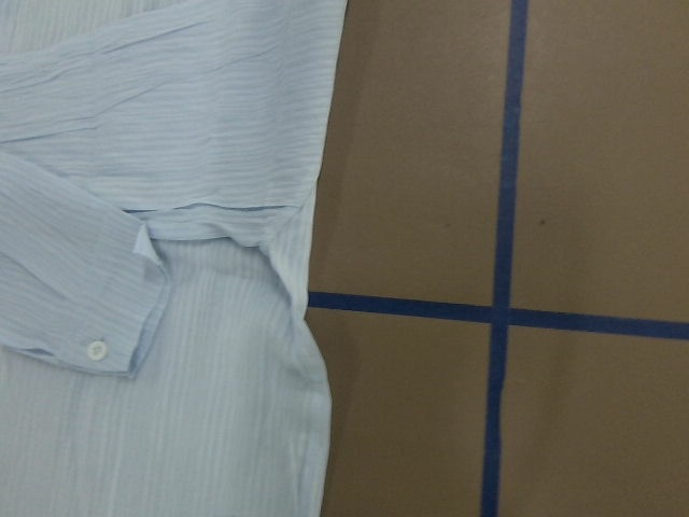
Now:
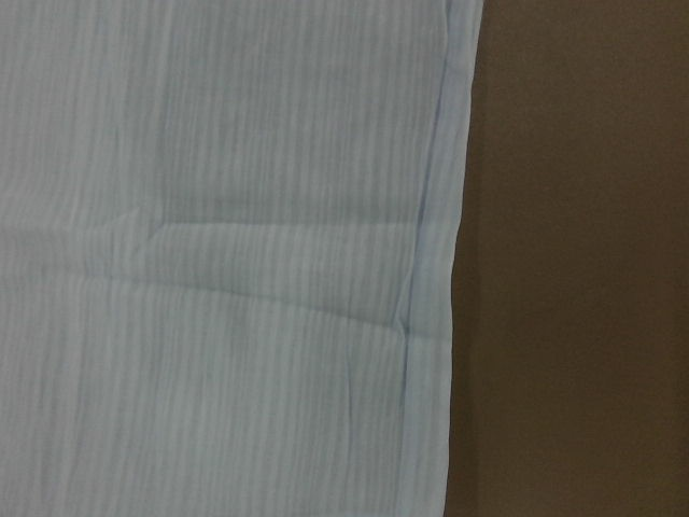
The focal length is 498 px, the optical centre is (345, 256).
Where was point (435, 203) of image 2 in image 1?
out of view
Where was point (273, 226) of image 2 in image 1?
out of view
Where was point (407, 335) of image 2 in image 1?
out of view
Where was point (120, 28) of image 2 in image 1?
[87, 477]
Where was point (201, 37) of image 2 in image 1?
[139, 491]
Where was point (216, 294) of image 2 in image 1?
out of view
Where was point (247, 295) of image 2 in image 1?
out of view
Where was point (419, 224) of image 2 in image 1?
out of view
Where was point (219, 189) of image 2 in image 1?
out of view
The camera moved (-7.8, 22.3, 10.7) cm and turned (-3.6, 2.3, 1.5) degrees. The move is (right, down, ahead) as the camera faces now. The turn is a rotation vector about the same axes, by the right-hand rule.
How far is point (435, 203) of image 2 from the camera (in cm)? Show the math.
In image 1: out of view, so can't triangulate
Estimated depth ≈ 19.7 cm
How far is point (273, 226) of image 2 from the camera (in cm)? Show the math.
In image 1: out of view, so can't triangulate
Estimated depth ≈ 20.4 cm
